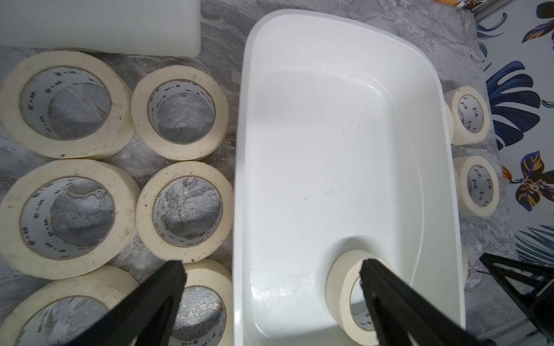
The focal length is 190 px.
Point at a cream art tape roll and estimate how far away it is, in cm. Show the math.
Location: (50, 71)
Edges: (66, 158), (68, 51)
Size in pixels = sqrt((68 - 66)^2 + (158 - 51)^2) = 107 px
True size ≈ 11.5 cm
Depth = focal length * true size / size in pixels = 190 * 11.5 / 107 = 20.4 cm
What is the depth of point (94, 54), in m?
0.258
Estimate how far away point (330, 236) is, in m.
0.323
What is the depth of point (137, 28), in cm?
22.0
